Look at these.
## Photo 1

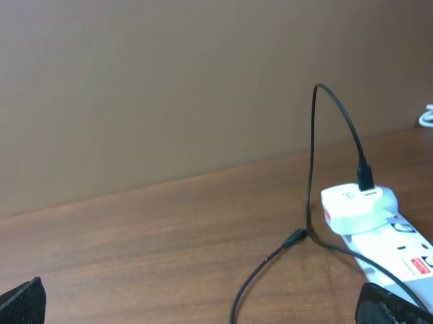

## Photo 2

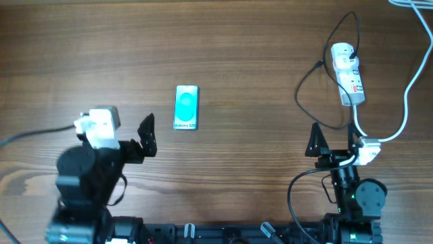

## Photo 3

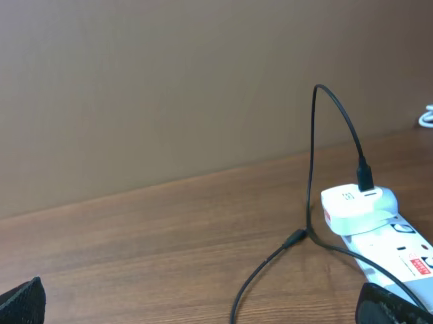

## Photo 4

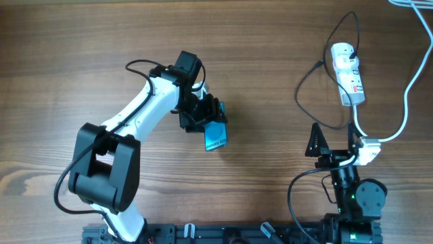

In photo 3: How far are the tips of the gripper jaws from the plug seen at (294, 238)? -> approximately 31.9 centimetres
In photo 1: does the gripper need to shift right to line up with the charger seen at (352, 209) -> yes
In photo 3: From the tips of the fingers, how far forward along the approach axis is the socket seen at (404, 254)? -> approximately 17.1 centimetres
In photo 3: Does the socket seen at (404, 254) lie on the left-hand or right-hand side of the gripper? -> right
